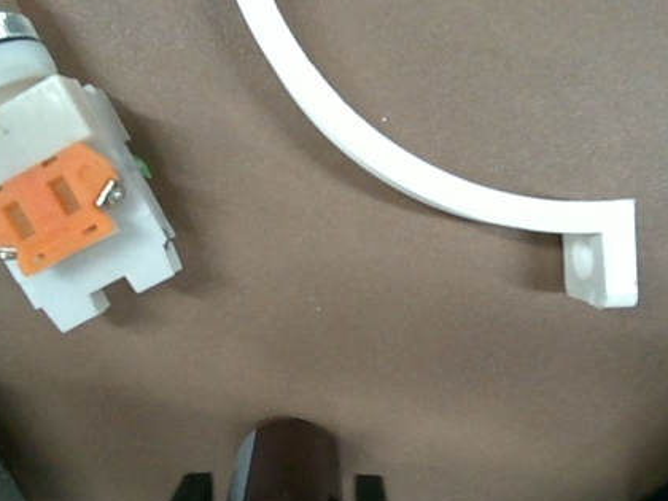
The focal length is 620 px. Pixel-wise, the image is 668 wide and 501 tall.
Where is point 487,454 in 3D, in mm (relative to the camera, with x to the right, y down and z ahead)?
(44, 58, 173)

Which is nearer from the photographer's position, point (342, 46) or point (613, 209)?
point (613, 209)

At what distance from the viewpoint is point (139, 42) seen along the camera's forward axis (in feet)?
0.509

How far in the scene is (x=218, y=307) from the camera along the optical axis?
6.48 inches

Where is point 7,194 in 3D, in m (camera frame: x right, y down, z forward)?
(-0.069, -0.012, 0.130)

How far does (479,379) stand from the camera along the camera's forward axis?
0.169m

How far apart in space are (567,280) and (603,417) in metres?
0.044

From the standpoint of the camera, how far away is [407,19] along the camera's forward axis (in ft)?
0.510

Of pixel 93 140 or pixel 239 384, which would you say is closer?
pixel 93 140

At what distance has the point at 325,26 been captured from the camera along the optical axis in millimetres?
155

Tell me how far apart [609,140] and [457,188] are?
2.01 inches

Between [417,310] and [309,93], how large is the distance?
2.54 inches

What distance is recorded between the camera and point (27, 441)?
168mm

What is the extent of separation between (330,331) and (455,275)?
0.121 ft

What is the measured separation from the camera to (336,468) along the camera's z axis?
0.155 meters

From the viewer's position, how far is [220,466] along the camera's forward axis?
0.171m
